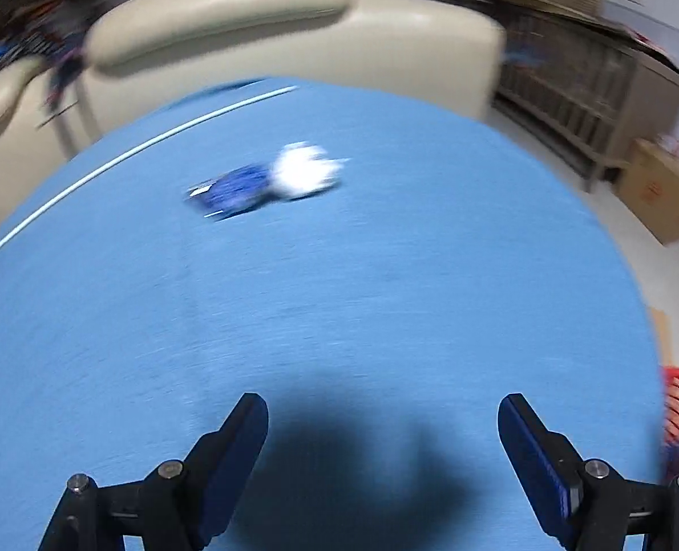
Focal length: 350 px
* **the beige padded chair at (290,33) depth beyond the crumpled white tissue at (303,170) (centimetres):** 21
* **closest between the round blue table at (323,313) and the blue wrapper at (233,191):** round blue table
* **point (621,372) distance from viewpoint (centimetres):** 21
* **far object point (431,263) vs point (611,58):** point (611,58)
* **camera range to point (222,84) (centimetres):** 58
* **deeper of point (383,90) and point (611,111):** point (611,111)
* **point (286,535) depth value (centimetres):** 15
